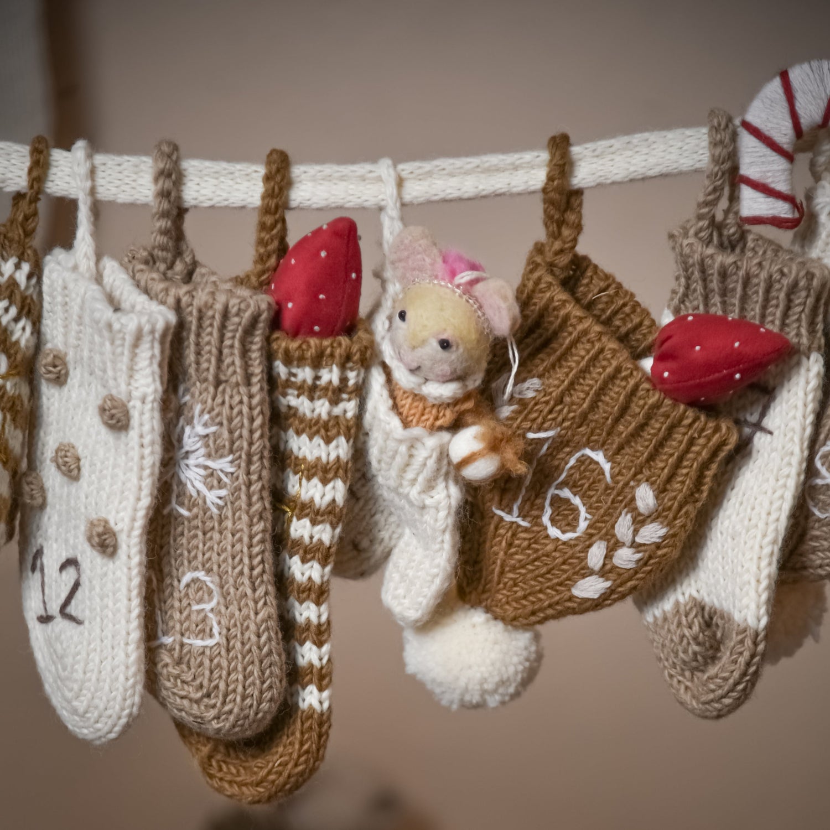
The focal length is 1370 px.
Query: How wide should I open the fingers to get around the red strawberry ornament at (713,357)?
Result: I'd put it at 0.026 metres.
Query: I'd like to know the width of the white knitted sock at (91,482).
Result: Probably around 0.039 metres.
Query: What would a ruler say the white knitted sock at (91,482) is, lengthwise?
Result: close to 0.182 metres
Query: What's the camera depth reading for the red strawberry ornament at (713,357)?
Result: Its depth is about 0.404 metres.
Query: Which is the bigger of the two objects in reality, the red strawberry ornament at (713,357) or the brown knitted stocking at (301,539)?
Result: The brown knitted stocking wins.
